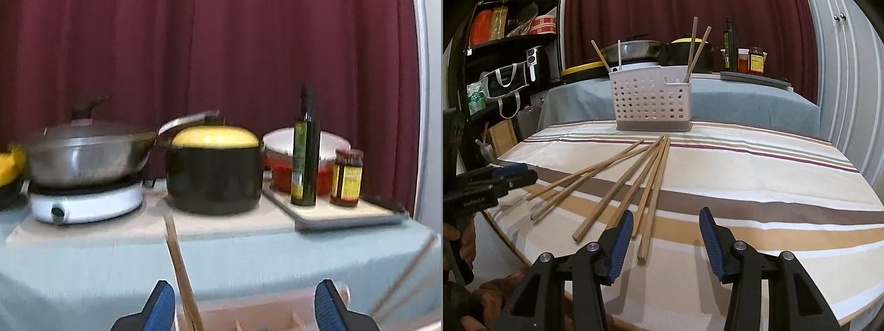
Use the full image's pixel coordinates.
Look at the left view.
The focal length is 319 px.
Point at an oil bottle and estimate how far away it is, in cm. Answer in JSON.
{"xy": [306, 149], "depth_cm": 65.5}
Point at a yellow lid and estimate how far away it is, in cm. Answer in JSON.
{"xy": [215, 138], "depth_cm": 61.4}
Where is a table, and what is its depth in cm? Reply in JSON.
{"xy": [39, 268], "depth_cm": 44.1}
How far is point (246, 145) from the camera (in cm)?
63.0
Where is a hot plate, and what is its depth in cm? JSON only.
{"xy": [99, 205], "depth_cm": 53.9}
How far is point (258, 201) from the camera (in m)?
0.725
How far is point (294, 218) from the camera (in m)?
0.646
